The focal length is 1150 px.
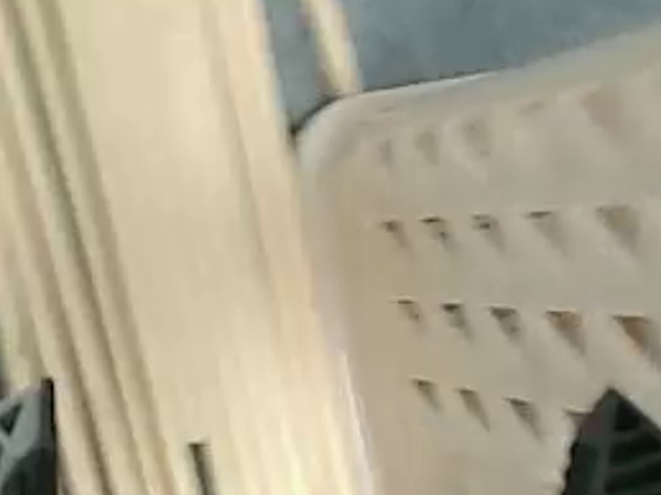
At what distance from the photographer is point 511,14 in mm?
303

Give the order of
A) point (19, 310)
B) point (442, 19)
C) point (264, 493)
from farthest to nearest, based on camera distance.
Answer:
point (442, 19) → point (264, 493) → point (19, 310)

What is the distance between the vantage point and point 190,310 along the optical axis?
0.237m

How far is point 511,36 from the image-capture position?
0.302m

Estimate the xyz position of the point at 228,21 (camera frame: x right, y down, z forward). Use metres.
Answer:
(-0.022, -0.049, 0.247)

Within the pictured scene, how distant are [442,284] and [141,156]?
0.213 feet

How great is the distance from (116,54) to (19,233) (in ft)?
0.139

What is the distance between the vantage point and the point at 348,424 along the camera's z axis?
260 mm

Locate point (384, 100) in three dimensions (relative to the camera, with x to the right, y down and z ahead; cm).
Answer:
(1.2, -3.3, 26.5)

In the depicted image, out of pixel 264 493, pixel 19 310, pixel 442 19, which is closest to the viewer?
pixel 19 310

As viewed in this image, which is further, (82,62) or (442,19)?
(442,19)

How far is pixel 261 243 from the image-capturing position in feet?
0.818

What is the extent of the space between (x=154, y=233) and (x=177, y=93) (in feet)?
0.098

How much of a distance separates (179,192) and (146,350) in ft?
0.111

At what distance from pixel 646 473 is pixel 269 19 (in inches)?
6.45

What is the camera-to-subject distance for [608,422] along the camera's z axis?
127 mm

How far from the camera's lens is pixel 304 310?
10.04 inches

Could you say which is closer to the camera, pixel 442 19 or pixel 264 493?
pixel 264 493

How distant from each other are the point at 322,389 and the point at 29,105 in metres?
0.090

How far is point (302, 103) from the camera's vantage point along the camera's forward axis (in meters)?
0.262

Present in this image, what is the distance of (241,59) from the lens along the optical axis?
0.815 feet

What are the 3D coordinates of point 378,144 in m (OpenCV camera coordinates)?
(0.010, -0.021, 0.238)
